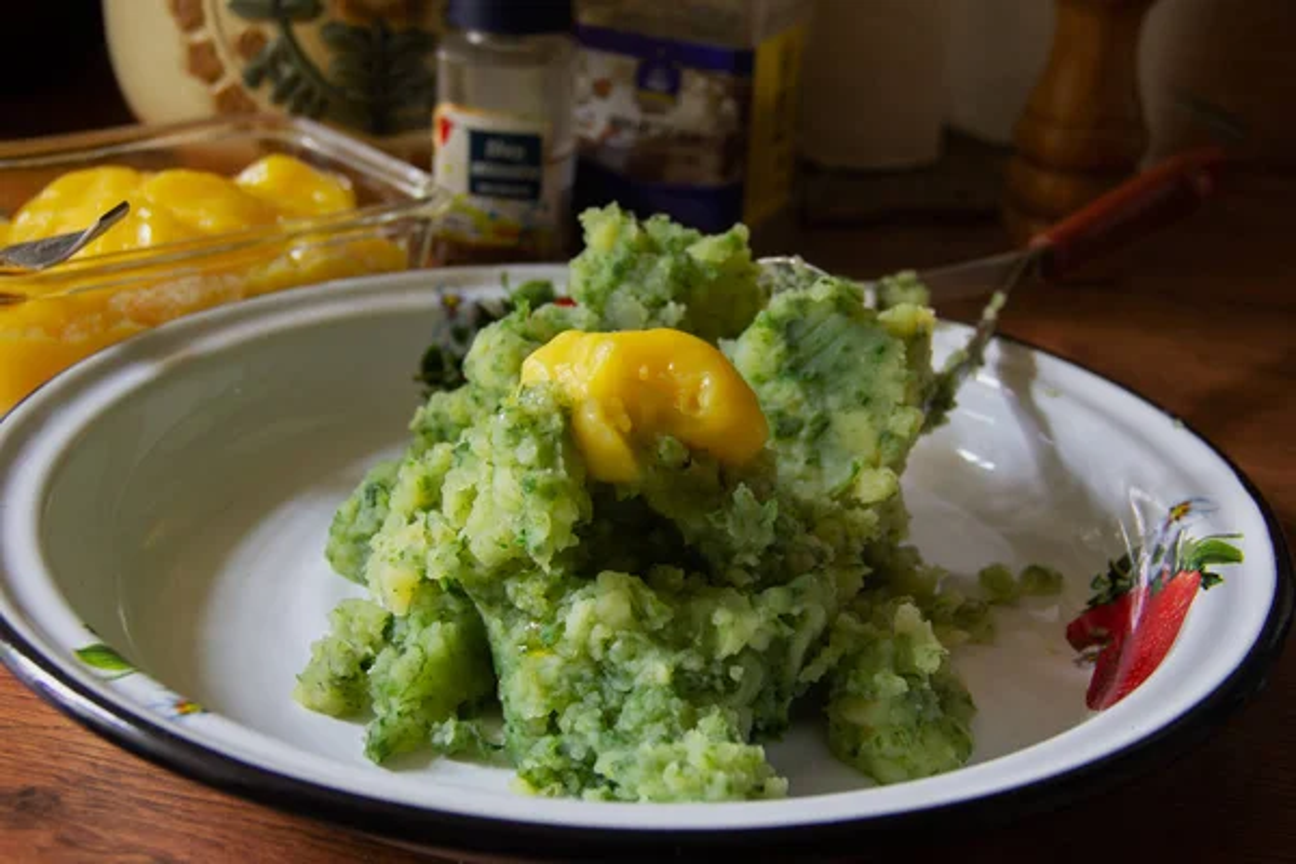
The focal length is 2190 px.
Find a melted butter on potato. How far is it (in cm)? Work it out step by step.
Location: (649, 396)
Endpoints: (523, 368), (767, 426)
Apparent span = sqrt((767 - 523)**2 + (426 - 368)**2) = 251 px
Actual span ~ 4.6 cm
Distance from the camera = focal length * actual span / apparent span = 2190 * 4.6 / 251 = 40.1 cm
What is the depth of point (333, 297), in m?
0.539
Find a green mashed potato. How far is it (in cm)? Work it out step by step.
Location: (659, 551)
Endpoints: (309, 662), (899, 480)
Apparent span = sqrt((899 - 309)**2 + (662 - 480)**2) = 617 px
Actual span ~ 11.6 cm
Distance from the camera = focal length * actual span / apparent span = 2190 * 11.6 / 617 = 41.2 cm
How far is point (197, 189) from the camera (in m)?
0.551
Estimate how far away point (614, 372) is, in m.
0.402
